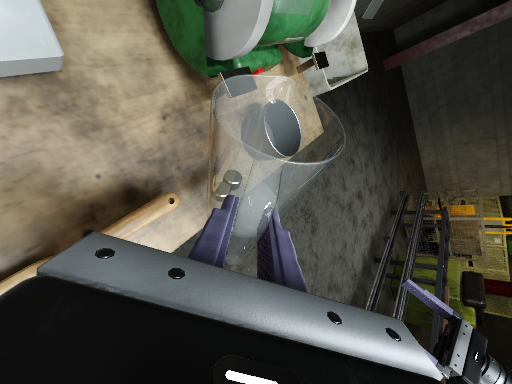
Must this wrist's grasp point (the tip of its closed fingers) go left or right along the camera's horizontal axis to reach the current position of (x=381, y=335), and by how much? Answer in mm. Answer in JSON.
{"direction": "right", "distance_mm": 45}

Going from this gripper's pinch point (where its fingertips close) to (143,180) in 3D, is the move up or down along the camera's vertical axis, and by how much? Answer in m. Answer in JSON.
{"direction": "up", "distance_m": 0.034}

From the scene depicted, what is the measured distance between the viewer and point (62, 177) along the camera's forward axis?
239 mm

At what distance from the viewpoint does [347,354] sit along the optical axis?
5.8 cm

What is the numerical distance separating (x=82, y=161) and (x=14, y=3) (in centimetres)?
14.2

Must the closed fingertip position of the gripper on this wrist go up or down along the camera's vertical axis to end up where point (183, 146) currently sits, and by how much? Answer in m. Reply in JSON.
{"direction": "up", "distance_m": 0.090}

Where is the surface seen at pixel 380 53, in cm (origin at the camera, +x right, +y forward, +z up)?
(264.5, 461.8, 294.3)

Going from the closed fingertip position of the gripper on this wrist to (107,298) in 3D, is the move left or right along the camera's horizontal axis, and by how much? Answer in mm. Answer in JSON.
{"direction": "left", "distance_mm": 27}

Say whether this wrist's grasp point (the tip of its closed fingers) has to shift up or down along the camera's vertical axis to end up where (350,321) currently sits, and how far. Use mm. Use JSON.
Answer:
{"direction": "down", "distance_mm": 22}

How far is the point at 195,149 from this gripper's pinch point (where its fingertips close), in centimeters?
21.4

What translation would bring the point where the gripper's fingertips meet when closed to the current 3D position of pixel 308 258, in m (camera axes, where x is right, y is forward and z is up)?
(0.516, 1.926, -0.627)

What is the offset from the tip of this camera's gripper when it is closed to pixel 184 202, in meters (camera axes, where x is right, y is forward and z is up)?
(-0.104, 0.150, 0.003)

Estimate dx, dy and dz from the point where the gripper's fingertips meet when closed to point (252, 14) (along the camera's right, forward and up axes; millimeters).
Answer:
(3, 52, 212)

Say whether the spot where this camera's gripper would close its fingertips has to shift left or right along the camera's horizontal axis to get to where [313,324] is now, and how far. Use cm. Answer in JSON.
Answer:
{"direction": "right", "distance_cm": 2.3}

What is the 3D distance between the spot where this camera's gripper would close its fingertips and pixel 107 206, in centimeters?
19.3

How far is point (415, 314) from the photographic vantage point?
3.632 m

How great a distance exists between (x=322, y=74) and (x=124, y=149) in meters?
0.760

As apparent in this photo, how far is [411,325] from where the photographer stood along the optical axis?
14.437ft

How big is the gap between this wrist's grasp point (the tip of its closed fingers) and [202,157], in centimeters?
21.2

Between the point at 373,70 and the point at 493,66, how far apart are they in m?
3.411
